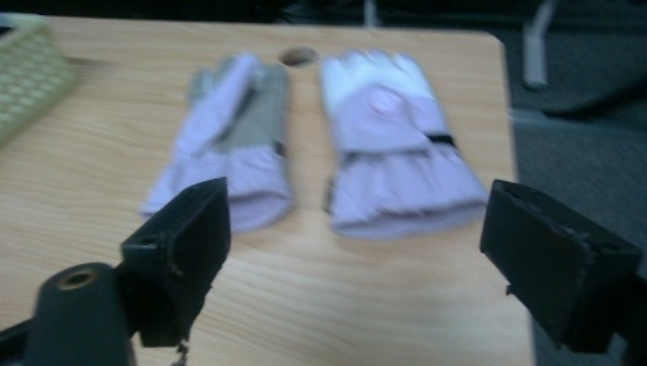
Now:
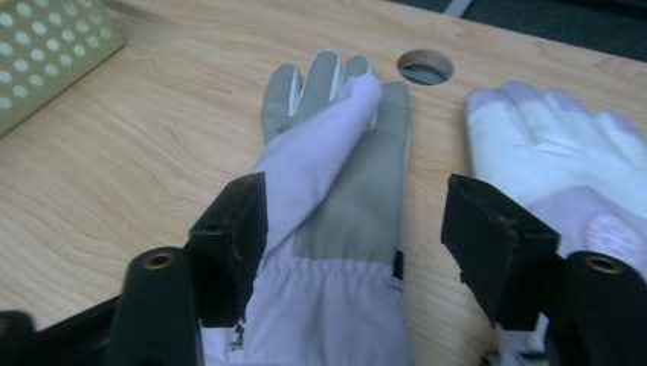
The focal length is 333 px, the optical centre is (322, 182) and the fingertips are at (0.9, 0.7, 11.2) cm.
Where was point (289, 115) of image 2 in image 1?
[202, 91]
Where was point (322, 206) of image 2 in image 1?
[232, 130]
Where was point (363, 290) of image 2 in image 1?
[254, 158]
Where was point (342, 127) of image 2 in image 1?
[234, 83]
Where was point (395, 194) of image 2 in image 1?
[274, 115]
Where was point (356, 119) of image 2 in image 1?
[240, 77]
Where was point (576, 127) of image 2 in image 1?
[377, 61]
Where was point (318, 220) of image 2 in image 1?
[229, 137]
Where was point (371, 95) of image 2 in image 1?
[249, 63]
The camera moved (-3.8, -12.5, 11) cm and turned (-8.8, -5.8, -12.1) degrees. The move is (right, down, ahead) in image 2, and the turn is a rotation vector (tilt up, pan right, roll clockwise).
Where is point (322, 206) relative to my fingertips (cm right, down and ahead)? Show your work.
Same point in image 1: (232, 130)
Lens distortion: small
Without the rotation = (232, 130) rotated by (8.8, 5.8, 12.1) degrees = (283, 63)
Disparity in y = 63 - 206 = -143 px
Pixels from centre = 63 - 182 = -119 px
Depth = (focal length * move down - pixels from centre * move ahead) / disparity = (333 * (-12.5) - (-119) * 11) / (-143) = (-4162.5 - (-1309)) / (-143) = -2853.5 / (-143) = 20.0 cm
Right of the camera = (x - centre x) * depth / focal length = (322 - 322) * 20.0 / 333 = 0.0 cm
Down from the camera = (y - centre y) * depth / focal length = (206 - 182) * 20.0 / 333 = 1.4 cm
From the fingertips = (right, down, depth) - fingertips = (0.0, 1.4, 20.0) - (0.9, 0.7, 11.2) = (-0.9, 0.7, 8.8) cm
Between the fingers? no
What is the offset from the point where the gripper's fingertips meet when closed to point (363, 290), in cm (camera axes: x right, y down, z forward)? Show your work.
Same point in image 1: (254, 158)
Lens distortion: small
Without the rotation = (254, 158) rotated by (8.8, 5.8, 12.1) degrees = (299, 96)
Disparity in y = 96 - 290 = -194 px
Pixels from centre = 96 - 182 = -86 px
Depth = (focal length * move down - pixels from centre * move ahead) / disparity = (333 * (-12.5) - (-86) * 11) / (-194) = (-4162.5 - (-946)) / (-194) = -3216.5 / (-194) = 16.6 cm
Right of the camera = (x - centre x) * depth / focal length = (363 - 322) * 16.6 / 333 = 2.0 cm
Down from the camera = (y - centre y) * depth / focal length = (290 - 182) * 16.6 / 333 = 5.4 cm
From the fingertips = (right, down, depth) - fingertips = (2.0, 5.4, 16.6) - (0.9, 0.7, 11.2) = (1.1, 4.7, 5.4) cm
Between the fingers? no
